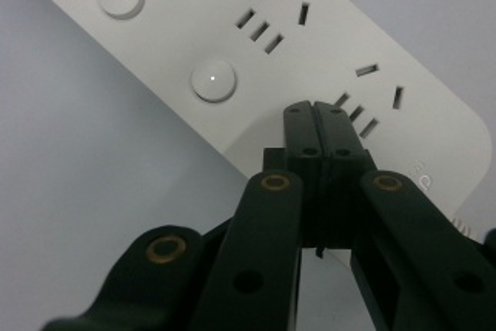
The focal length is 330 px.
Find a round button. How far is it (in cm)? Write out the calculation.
Location: (213, 80)
Opposite edges: (191, 80), (236, 80)
Apparent size = 236 - 191 = 45 px
Real size ~ 1.4 cm
Depth = focal length * real size / apparent size = 330 * 1.4 / 45 = 10.3 cm
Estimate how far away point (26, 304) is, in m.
0.135
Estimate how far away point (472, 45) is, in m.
0.144
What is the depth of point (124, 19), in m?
0.110
